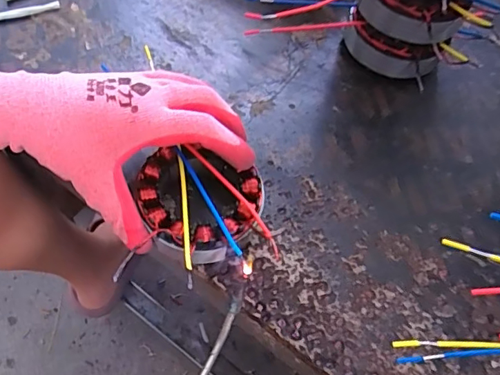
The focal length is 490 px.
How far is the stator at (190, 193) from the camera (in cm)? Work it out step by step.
Edges: (158, 148), (189, 285)
True size ≈ 9.7 cm
Apparent size = √((189 − 158)² + (285 − 148)²) = 140 px
Distance from the camera = focal length × true size / apparent size = 490 × 9.7 / 140 = 34.0 cm
